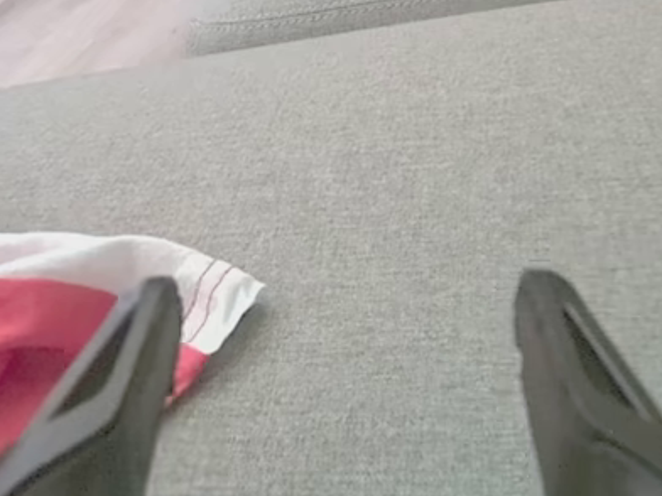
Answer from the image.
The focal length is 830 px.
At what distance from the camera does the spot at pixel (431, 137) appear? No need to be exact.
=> 294 mm
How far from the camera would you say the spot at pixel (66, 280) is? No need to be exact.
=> 221 mm
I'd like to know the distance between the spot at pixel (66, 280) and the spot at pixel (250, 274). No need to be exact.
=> 55 mm
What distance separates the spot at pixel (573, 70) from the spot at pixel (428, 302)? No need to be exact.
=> 144 mm
